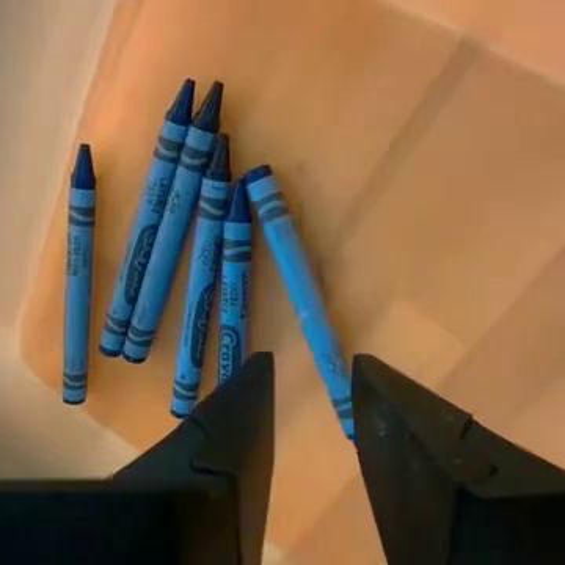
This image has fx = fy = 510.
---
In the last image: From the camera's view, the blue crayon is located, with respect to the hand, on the left.
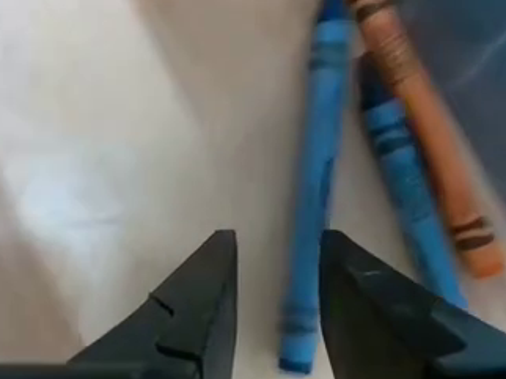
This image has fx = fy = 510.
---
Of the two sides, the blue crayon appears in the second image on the right.
